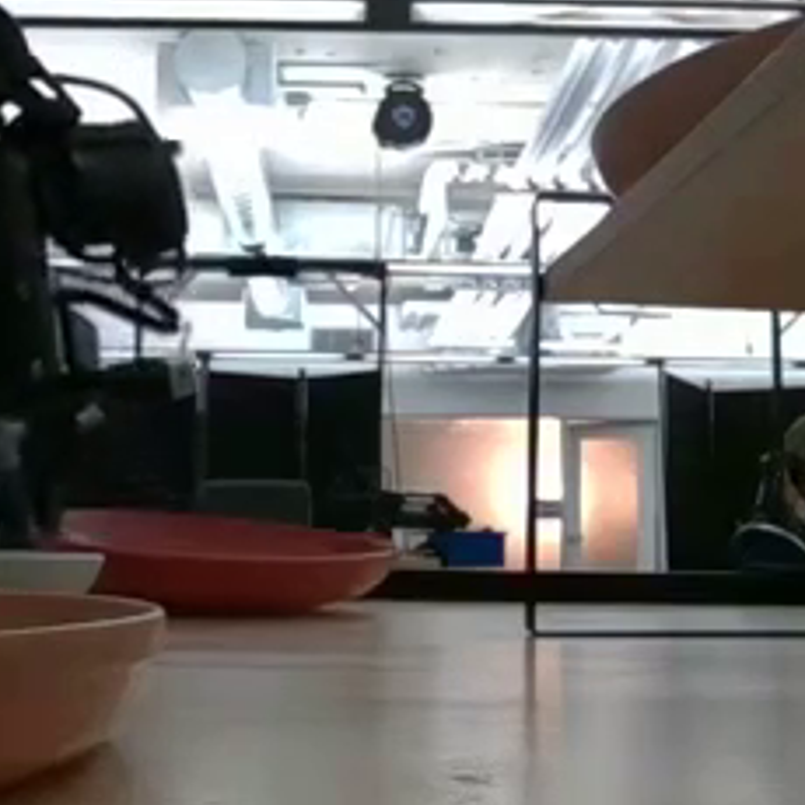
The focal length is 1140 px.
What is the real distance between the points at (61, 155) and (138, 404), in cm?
14.1
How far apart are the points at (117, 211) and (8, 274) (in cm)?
7.0
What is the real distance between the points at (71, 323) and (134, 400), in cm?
8.0
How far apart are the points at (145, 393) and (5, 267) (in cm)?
9.4
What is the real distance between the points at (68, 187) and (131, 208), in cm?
3.4
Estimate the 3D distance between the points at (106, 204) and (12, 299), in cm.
7.5
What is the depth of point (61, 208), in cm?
59.3
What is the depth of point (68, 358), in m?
0.608
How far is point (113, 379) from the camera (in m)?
0.555
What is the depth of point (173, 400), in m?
0.557
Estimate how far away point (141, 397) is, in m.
0.553
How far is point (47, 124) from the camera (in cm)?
56.6
